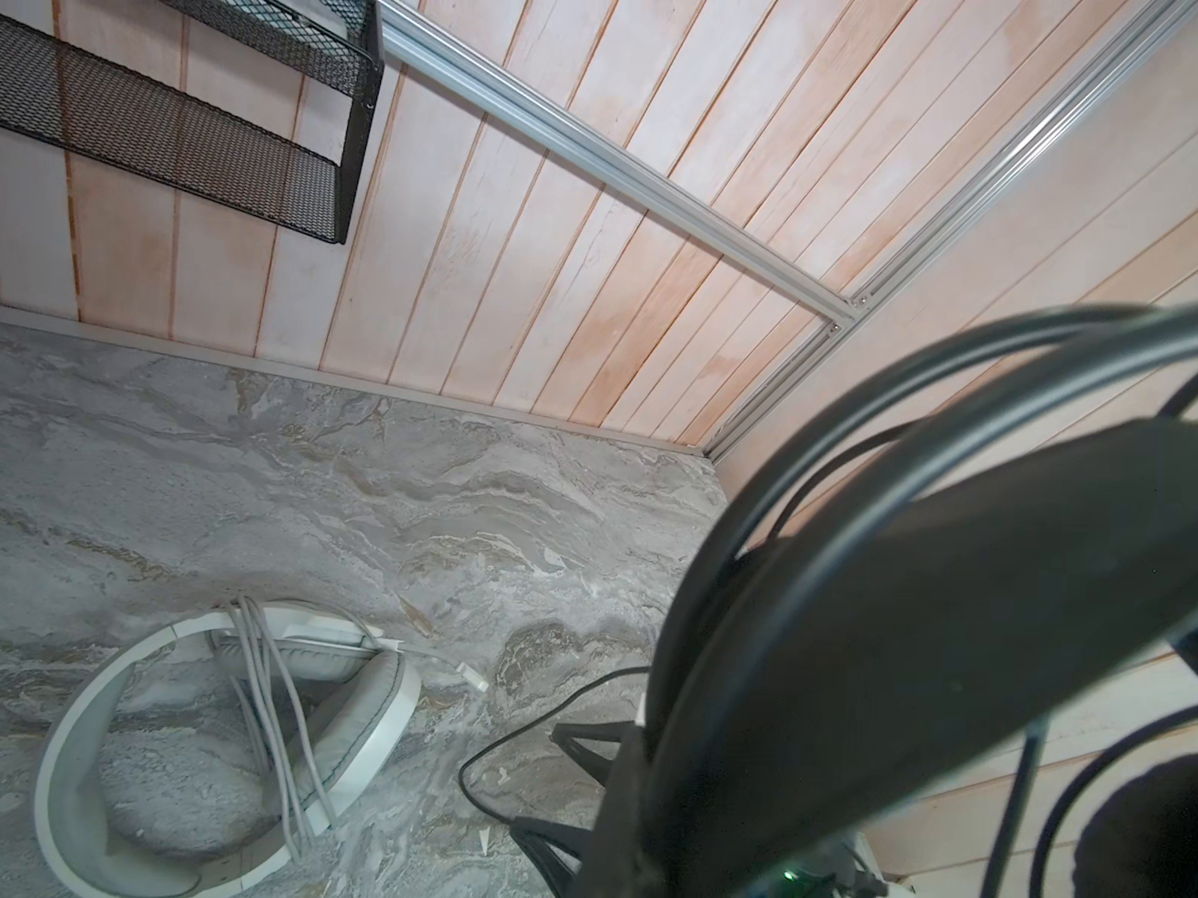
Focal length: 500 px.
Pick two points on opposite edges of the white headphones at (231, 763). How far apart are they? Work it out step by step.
True size ≈ 15.5 cm
Edge pixels: (131, 646), (293, 835)
Size in pixels = √((293 − 131)² + (835 − 646)²) = 249 px
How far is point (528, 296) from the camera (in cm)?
66.7
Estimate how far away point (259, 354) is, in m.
0.59
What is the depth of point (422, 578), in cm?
54.8
